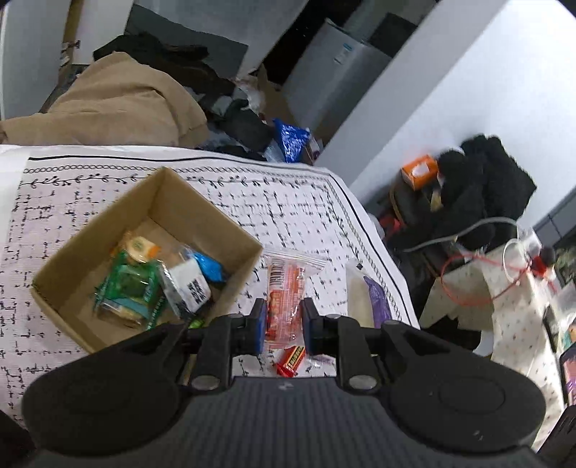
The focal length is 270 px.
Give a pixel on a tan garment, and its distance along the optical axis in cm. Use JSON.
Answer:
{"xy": [119, 101], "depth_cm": 49.0}

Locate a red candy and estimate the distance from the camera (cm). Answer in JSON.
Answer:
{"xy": [292, 360], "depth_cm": 30.9}

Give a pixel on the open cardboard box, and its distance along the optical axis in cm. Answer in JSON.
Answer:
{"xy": [169, 202], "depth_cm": 30.0}

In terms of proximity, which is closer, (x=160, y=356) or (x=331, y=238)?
(x=160, y=356)

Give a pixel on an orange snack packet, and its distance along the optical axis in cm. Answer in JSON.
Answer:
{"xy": [287, 292], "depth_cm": 14.1}

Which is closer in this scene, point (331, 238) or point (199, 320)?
point (199, 320)

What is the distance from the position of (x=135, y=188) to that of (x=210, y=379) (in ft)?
0.79

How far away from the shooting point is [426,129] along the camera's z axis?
0.79 metres

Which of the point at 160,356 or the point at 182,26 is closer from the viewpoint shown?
the point at 160,356

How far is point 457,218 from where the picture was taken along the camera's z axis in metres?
0.69

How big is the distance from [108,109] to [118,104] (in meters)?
0.04

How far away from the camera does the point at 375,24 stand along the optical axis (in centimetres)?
128.3

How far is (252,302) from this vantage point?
1.156 ft

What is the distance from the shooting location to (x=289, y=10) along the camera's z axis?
129.0cm

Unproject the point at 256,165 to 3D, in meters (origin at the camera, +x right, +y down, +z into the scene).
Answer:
(-0.054, -0.147, 0.510)

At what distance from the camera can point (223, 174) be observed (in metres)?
0.45

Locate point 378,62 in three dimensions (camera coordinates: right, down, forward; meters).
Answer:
(0.470, -0.878, 1.055)

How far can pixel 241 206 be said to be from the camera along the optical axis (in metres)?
0.44

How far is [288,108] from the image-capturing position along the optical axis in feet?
4.77

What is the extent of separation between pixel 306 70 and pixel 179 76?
2.302 feet

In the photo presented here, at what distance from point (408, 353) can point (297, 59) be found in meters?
1.88
